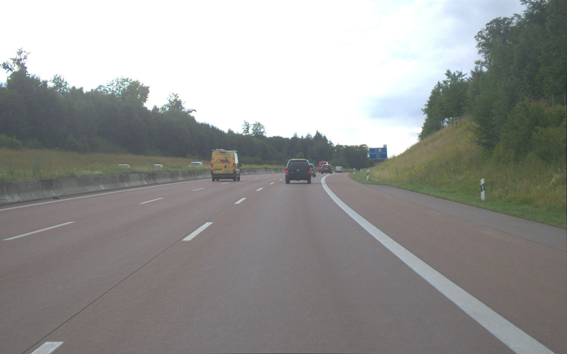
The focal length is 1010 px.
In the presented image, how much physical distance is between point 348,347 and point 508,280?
5.28 meters

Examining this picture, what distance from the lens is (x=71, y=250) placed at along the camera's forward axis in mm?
17046

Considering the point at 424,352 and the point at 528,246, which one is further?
the point at 528,246

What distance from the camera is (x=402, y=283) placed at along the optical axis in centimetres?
1271

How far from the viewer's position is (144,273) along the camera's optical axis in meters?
13.7

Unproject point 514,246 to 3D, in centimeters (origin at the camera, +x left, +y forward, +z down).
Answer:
(-424, 1841, 132)

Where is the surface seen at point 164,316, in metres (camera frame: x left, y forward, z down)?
(1.15, 9.98, 1.41)

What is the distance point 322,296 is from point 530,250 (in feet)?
23.7

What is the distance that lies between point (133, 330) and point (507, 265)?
7.51 m

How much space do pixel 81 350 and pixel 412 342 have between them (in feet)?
9.09

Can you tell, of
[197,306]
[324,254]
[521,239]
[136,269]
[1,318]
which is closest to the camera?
[1,318]

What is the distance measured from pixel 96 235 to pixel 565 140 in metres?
30.3

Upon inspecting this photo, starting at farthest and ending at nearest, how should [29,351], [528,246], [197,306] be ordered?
1. [528,246]
2. [197,306]
3. [29,351]

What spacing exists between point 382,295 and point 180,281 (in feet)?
8.99

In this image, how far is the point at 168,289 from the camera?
1203cm

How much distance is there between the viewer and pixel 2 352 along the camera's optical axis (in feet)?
26.5

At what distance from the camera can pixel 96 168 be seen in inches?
2187

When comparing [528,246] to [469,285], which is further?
[528,246]

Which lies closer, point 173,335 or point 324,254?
point 173,335

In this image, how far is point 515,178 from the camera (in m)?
48.1

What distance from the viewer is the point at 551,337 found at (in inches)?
346

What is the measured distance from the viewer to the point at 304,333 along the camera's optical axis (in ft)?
29.4

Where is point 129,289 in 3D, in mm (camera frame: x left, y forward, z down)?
(1816, 12113, 1385)
